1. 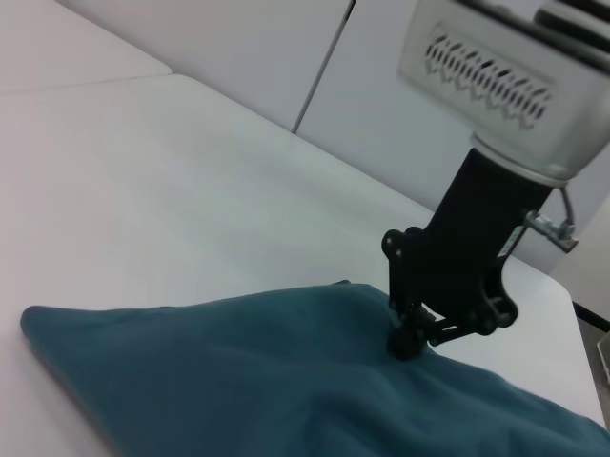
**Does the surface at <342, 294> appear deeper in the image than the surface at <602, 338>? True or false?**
False

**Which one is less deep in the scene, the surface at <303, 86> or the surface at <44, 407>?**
surface at <44, 407>

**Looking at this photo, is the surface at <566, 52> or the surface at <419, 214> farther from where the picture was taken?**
surface at <419, 214>

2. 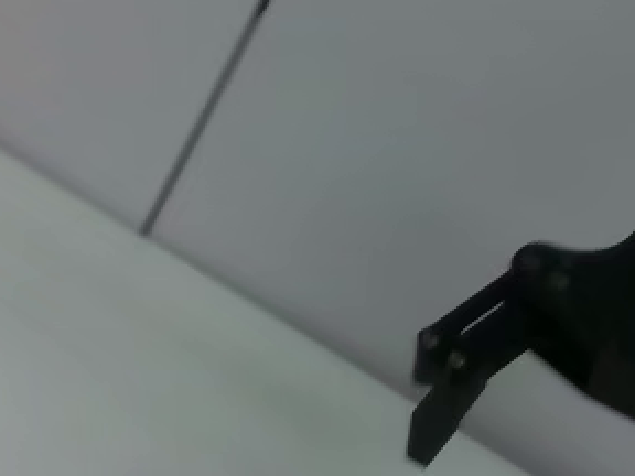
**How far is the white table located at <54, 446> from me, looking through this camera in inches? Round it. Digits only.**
21

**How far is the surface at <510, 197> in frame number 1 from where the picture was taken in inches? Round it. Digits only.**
12

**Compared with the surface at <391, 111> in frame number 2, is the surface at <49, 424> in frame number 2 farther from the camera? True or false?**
False

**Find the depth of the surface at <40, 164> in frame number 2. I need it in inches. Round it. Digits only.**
33

